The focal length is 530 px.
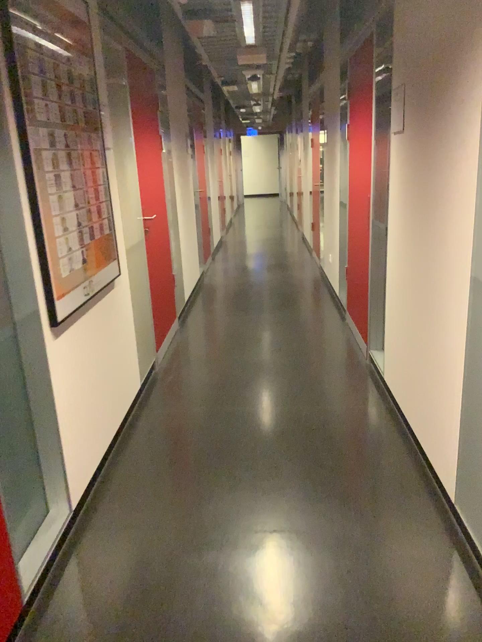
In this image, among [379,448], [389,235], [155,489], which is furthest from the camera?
[389,235]

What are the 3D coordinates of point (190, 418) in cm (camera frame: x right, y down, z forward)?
(-28, 59, 302)

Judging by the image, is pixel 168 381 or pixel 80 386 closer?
pixel 80 386

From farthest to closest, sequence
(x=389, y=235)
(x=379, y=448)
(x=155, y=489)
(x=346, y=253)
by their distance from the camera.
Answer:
(x=346, y=253) → (x=389, y=235) → (x=379, y=448) → (x=155, y=489)

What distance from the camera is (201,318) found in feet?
15.9

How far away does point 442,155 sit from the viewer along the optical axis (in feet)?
6.58

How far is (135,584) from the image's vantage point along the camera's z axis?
6.09 ft

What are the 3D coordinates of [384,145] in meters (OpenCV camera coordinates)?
(0.91, -1.06, 3.37)

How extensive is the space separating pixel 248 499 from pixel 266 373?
137 cm

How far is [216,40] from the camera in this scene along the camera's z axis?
4391 millimetres

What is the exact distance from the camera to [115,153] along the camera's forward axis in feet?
10.2

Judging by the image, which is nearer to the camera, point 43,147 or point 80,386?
point 43,147

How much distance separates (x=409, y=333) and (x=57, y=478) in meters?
1.72

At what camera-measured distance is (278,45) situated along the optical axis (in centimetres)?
434

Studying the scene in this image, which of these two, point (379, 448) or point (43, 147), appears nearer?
point (43, 147)

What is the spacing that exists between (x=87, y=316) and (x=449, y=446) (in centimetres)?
157

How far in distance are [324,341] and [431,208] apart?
2.13 metres

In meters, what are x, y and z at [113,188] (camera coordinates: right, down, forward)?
(-0.70, -0.70, 2.97)

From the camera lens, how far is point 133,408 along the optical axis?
3.18 meters

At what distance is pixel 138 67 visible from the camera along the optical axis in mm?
3463

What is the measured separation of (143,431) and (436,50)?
224cm

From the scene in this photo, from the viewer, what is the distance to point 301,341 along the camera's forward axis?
418 centimetres

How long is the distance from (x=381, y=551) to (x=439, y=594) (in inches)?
9.5
